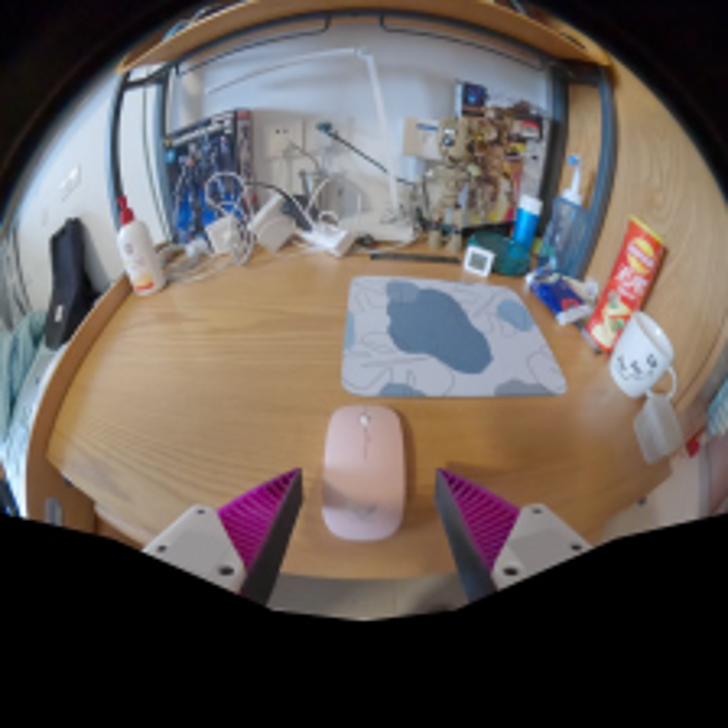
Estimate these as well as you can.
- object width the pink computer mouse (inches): 2.1
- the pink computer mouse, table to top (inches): 0.9
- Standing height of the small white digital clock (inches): 1.5
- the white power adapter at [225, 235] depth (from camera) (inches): 18.3
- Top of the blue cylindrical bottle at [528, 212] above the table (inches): 4.8
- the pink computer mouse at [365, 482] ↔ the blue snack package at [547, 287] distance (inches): 16.3
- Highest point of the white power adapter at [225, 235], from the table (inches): 2.4
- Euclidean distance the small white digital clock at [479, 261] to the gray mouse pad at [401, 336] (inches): 8.7
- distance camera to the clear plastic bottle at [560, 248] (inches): 16.0
